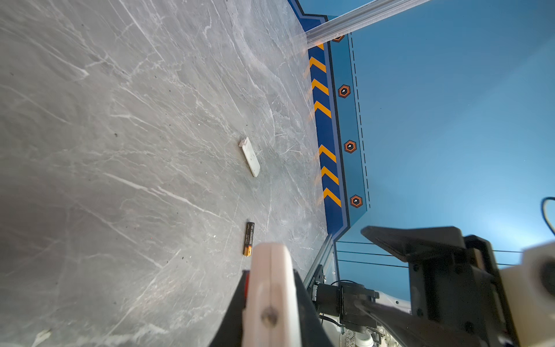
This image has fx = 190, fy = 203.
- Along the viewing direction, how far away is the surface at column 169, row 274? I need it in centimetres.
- approx. 17.6 cm
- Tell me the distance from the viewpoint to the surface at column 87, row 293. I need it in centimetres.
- approx. 12.6 cm
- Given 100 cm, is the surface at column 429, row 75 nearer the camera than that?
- yes
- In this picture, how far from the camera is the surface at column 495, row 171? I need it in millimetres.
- approx. 569 mm
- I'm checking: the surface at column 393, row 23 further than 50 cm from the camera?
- yes
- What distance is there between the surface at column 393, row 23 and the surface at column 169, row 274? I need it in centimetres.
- approx. 88.6 cm
